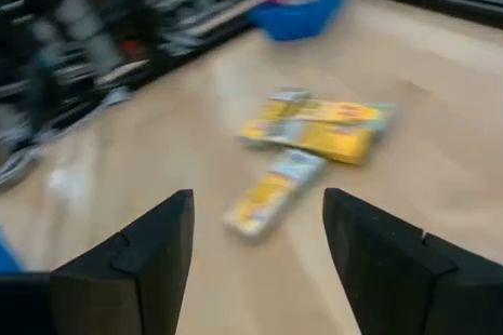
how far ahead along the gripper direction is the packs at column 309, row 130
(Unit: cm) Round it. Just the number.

24

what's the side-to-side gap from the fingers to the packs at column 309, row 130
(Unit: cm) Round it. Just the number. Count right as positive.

+8

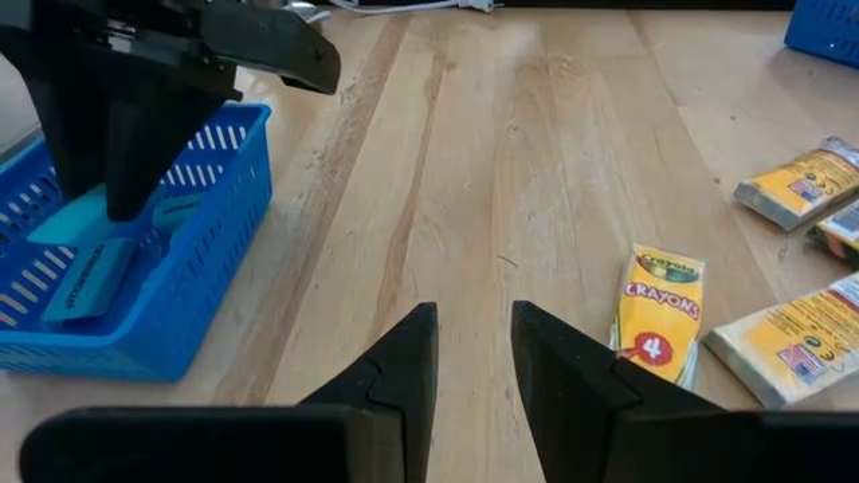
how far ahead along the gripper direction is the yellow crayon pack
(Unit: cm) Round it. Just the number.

8

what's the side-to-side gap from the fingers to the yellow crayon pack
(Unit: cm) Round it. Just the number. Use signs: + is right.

+9

